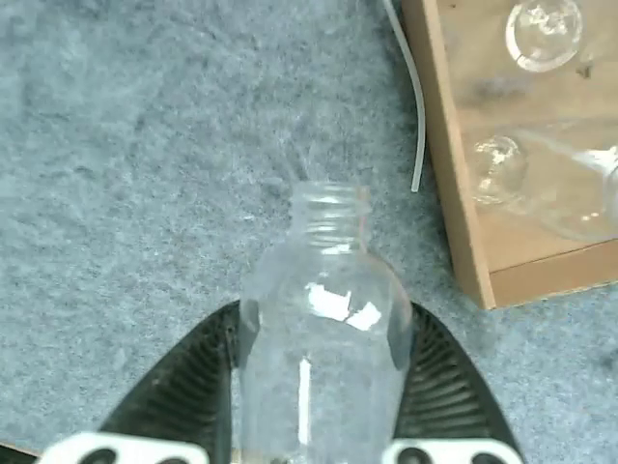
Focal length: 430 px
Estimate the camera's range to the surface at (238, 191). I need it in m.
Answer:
0.228 m
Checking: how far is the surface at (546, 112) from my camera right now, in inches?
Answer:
8.7 in
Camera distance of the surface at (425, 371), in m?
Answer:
0.099 m
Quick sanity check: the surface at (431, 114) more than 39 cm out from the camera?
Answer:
nope
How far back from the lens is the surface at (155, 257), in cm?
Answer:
23.4 cm
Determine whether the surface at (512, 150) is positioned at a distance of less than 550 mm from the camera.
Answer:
yep
